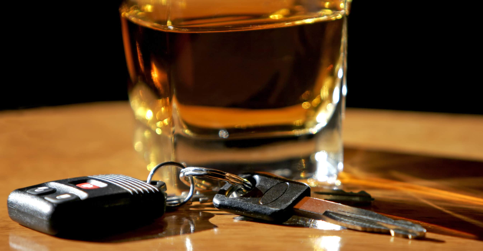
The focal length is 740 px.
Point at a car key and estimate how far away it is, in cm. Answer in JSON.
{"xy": [301, 204], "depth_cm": 25.1}
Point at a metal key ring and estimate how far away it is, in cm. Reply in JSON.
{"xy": [214, 176], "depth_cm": 26.2}
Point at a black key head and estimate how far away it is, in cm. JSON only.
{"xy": [262, 198], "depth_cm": 25.7}
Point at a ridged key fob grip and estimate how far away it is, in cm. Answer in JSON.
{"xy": [86, 204], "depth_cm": 23.7}
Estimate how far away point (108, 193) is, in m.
0.24
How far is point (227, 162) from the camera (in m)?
0.30
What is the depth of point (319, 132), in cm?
31.4
